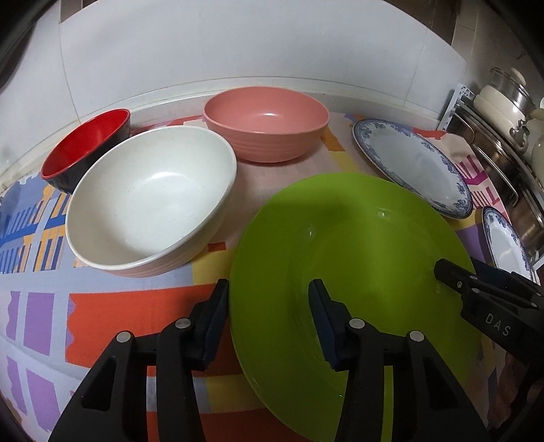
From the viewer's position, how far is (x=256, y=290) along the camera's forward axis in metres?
0.113

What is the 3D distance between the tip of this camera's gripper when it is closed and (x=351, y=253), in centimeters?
6.7

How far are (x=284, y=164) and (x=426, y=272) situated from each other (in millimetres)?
173

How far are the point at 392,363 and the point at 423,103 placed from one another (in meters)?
0.494

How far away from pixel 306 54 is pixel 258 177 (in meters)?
0.211

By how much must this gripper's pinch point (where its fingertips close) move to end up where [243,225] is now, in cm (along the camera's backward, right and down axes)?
(-3.1, -2.0, -3.9)

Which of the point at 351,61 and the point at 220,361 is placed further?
the point at 351,61

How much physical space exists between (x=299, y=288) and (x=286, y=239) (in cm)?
3.3

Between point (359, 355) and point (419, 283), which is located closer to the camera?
point (359, 355)

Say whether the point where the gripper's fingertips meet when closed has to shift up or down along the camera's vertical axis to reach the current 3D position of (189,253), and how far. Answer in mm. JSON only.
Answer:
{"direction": "up", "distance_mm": 23}

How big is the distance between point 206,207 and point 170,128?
0.077 metres

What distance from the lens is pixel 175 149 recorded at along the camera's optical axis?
0.152 meters

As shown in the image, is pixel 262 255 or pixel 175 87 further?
pixel 175 87

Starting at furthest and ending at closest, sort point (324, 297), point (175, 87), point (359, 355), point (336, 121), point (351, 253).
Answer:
point (336, 121)
point (175, 87)
point (351, 253)
point (324, 297)
point (359, 355)

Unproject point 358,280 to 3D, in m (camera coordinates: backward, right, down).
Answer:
(-0.137, 0.063, 0.035)

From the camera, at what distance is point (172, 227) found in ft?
0.501

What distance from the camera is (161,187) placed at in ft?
0.528

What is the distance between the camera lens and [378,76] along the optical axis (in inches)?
9.81

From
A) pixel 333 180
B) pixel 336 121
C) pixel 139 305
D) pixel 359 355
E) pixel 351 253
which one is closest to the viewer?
pixel 359 355

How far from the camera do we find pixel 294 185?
0.529 feet

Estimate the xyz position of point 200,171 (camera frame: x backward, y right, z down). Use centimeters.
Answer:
(-15.3, -5.4, -4.7)

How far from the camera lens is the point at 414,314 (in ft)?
0.398

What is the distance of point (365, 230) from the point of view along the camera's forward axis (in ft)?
0.525

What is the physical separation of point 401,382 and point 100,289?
192mm

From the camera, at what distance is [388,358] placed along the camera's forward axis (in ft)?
0.203

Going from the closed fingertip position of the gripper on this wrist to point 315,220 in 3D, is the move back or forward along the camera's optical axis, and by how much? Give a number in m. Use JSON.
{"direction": "forward", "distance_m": 0.022}

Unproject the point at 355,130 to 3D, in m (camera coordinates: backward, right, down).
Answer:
(-0.248, 0.119, -0.140)
